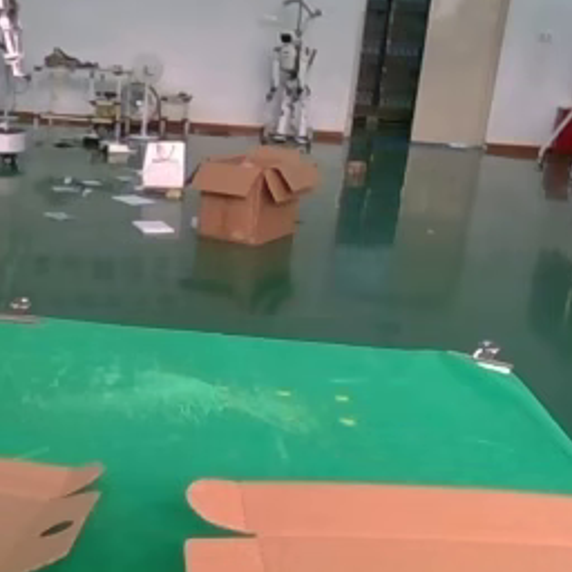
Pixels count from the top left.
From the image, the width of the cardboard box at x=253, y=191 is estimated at 0.53 meters.
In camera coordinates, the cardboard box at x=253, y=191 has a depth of 4.02 meters.
